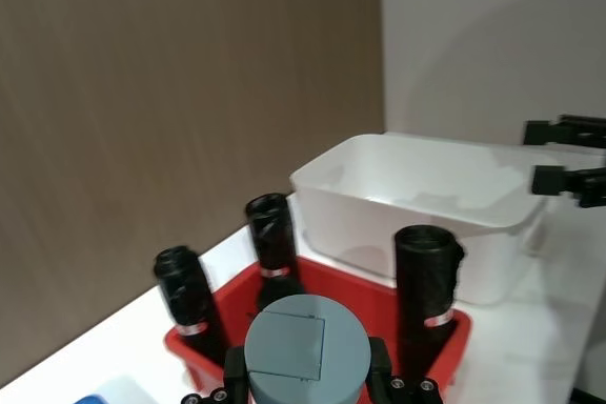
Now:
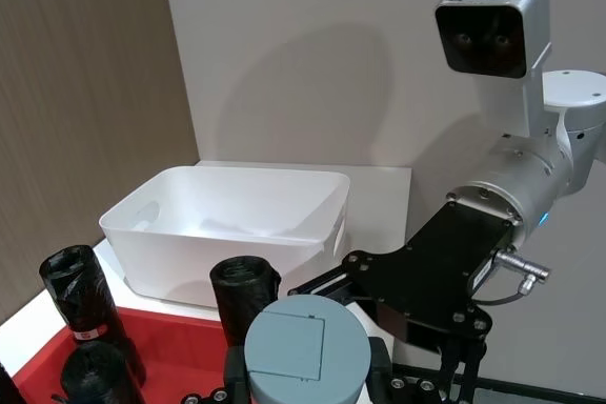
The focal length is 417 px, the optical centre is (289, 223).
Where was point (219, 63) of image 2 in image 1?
[422, 30]
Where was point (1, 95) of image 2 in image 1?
[228, 58]
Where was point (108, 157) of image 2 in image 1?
[304, 120]
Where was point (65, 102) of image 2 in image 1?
[275, 66]
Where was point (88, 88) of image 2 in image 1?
[296, 54]
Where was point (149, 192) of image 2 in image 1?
[337, 155]
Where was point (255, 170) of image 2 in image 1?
[446, 144]
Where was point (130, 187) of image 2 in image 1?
[319, 150]
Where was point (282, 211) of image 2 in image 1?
[469, 191]
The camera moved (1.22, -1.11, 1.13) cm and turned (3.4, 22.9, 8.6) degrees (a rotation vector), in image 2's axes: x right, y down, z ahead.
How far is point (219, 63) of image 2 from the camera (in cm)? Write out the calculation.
In image 1: (422, 30)
Lens distortion: small
Corrected for the turn = (422, 30) rotated by (-3.4, -22.9, -8.6) degrees = (224, 60)
Parallax in x = 224 - 219 = 5 px, too small to triangulate
Depth by eye ≈ 86.9 cm
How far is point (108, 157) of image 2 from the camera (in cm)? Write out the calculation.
In image 1: (304, 120)
Lens distortion: small
Corrected for the turn = (304, 120) rotated by (-3.4, -22.9, -8.6) degrees = (116, 151)
Parallax in x = 116 - 108 = 8 px, too small to triangulate
Depth by eye ≈ 71.8 cm
